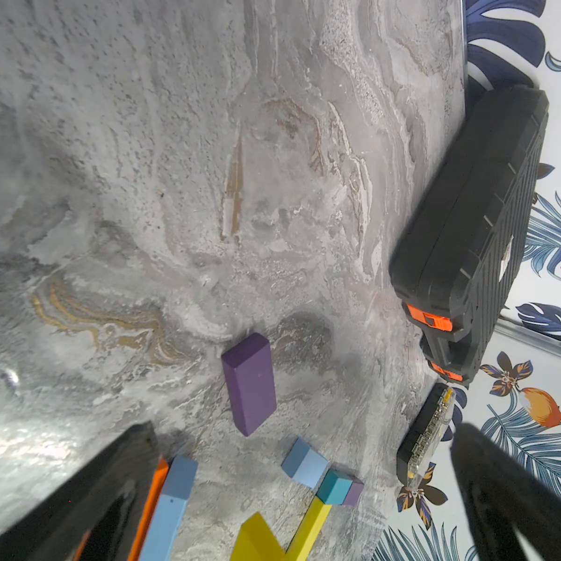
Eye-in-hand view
### Estimate the true distance between the small yellow block at pixel [315, 519] and the purple block at pixel [246, 359]. Answer in m.
0.271 m

### Not the length, the width: how wide is the purple block at pixel [246, 359] (m)?
0.032 m

### How long is it, the purple block at pixel [246, 359] (m)?
0.061 m

